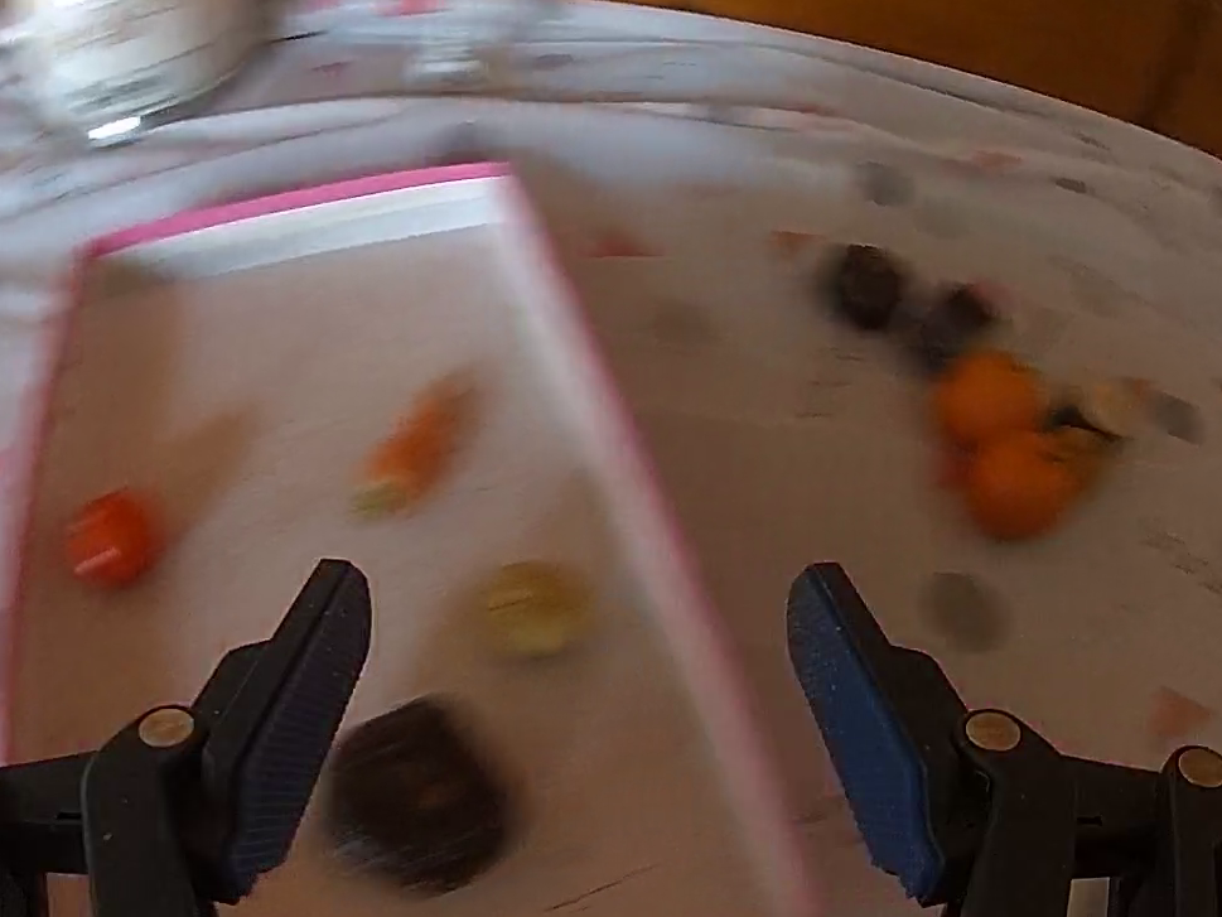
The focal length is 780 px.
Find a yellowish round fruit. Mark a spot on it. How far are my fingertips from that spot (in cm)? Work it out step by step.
Where the fingertips would meet: pixel (575, 568), depth ≈ 13.1 cm
Yellowish round fruit: pixel (531, 607), depth ≈ 19.5 cm
Forward = object depth - fingertip depth = 19.5 - 13.1 = 6.4 cm
Right of the fingertips ≈ -1.1 cm
Down from the fingertips ≈ 2.8 cm
Distance = sqrt(forward^2 + right^2 + down^2) = sqrt(6.4^2 + (-1.1)^2 + 2.8^2) = 7.1 cm
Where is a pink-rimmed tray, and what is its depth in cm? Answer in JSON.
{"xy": [583, 344], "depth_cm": 25.2}
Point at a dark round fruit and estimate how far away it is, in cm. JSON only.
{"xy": [418, 801], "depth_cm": 15.1}
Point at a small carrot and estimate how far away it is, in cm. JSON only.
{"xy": [418, 442], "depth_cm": 23.5}
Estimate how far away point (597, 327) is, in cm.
30.4
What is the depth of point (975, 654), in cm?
21.5
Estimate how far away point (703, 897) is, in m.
0.160
